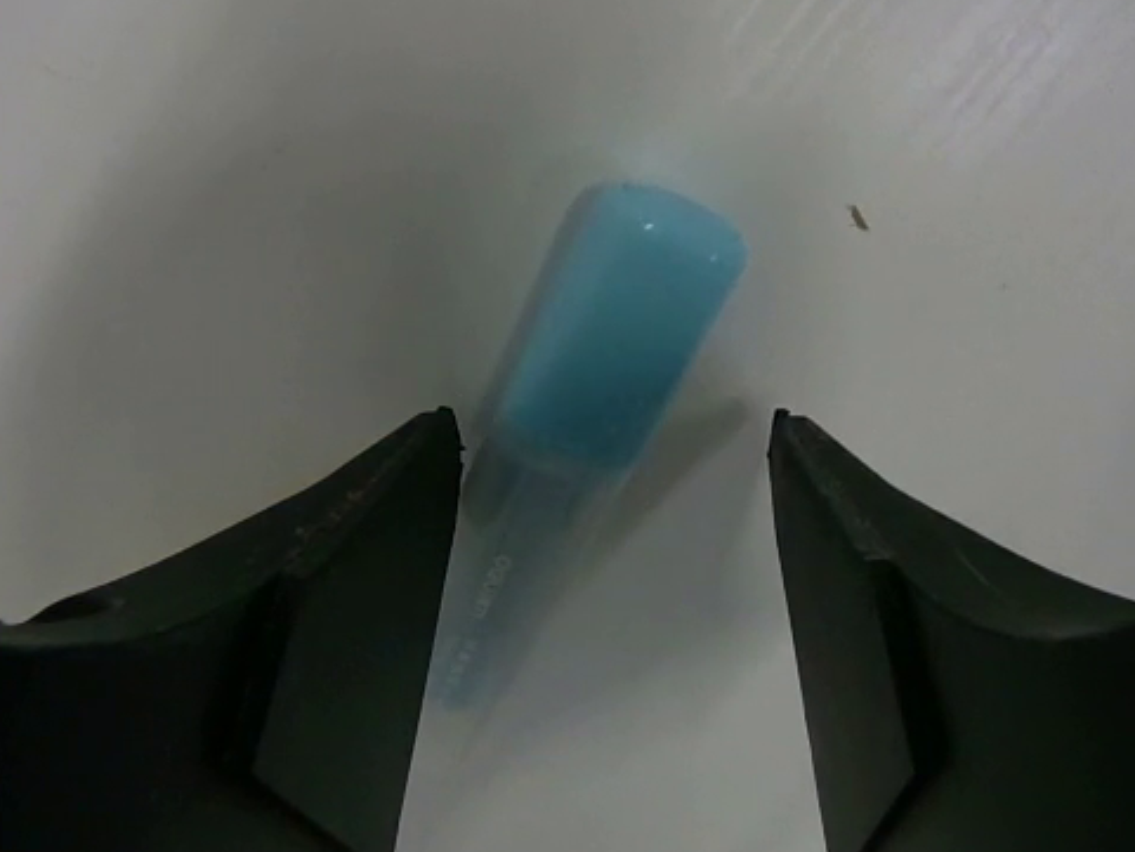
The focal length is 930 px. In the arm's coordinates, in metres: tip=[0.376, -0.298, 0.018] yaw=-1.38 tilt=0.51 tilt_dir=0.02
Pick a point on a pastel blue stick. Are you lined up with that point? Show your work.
Pastel blue stick: at (605, 345)
Where the gripper would land: (611, 436)
Gap right in the picture ~ -0.001 m
Gap up in the picture ~ 0.022 m
Picture right, in the arm's axes = (cos(yaw), sin(yaw)) = (cos(-1.38), sin(-1.38)) = (0.190, -0.982)
Picture up, in the arm's axes = (-sin(yaw), cos(yaw)) = (0.982, 0.190)
Move = gap right * picture right + gap up * picture up = -0.001 * (0.190, -0.982) + 0.022 * (0.982, 0.190) = (0.021, 0.005) m
Target = tip + move = (0.376, -0.298) + (0.021, 0.005) = (0.397, -0.293) m
Distance to move = sqrt(0.021**2 + 0.005**2) = 0.022 m
Lined up (within 0.02 m)? 0.022 >= 0.02, so no
